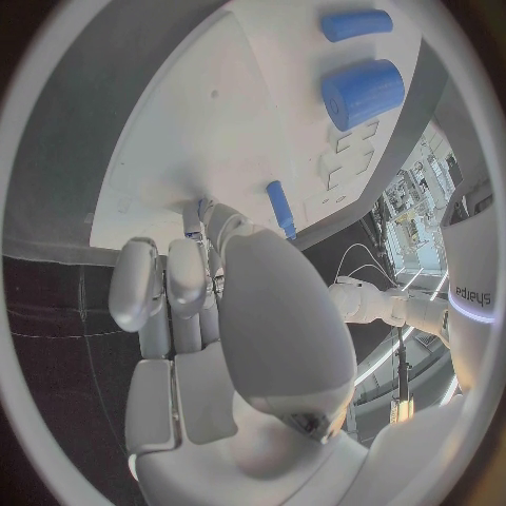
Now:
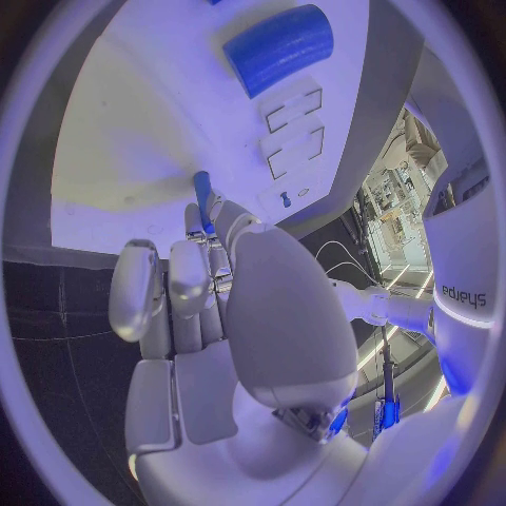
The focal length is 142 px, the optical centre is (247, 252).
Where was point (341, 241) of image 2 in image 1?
[365, 244]
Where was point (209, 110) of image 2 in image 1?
[297, 126]
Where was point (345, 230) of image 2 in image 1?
[365, 232]
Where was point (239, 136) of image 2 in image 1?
[310, 151]
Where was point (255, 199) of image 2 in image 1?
[302, 205]
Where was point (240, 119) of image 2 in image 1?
[316, 138]
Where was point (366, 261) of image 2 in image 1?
[384, 264]
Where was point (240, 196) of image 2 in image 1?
[292, 202]
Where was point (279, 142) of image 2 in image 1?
[340, 161]
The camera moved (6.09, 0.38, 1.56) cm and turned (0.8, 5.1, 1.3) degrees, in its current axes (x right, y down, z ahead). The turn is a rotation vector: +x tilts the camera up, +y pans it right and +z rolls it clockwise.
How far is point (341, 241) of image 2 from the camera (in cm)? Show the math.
Match in image 1: (365, 244)
Lens distortion: too large to triangulate
Estimated depth: about 68.5 cm
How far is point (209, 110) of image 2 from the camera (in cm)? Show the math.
Match in image 1: (297, 126)
Lens distortion: too large to triangulate
Estimated depth: about 8.8 cm
